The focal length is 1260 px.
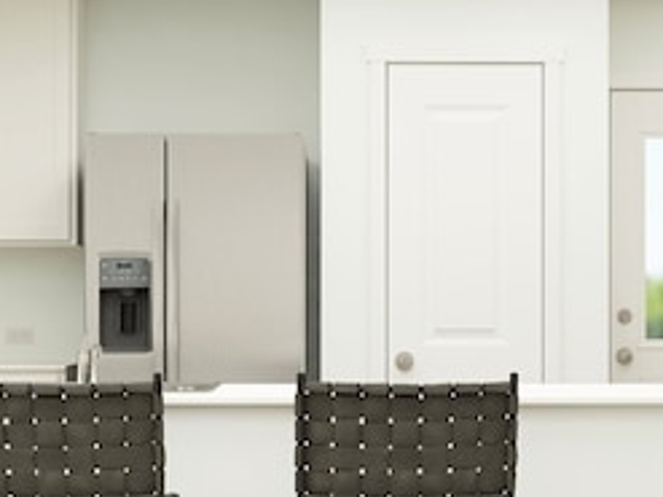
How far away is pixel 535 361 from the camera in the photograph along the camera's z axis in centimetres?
498

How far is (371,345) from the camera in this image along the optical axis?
501 cm

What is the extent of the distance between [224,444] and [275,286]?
6.03 ft

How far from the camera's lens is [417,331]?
5.01m

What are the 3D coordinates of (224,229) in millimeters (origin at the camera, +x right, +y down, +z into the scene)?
(-427, -73, 5020)

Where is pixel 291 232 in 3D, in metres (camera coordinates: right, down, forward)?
(-0.16, -0.06, 5.01)

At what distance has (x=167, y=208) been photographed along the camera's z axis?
5034 millimetres

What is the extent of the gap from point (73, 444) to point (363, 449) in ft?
2.09

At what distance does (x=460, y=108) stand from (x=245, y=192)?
916 mm

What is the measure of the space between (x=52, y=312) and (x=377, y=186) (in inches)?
65.3

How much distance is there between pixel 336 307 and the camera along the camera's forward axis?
16.4 ft

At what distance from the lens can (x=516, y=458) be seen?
2887 mm

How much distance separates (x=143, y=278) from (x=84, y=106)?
1036 mm

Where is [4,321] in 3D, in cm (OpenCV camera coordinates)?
(-147, 33, 566)

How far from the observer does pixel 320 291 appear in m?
5.10

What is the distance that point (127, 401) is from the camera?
2747 mm

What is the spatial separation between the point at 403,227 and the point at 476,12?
899 mm

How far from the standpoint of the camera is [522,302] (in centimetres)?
499
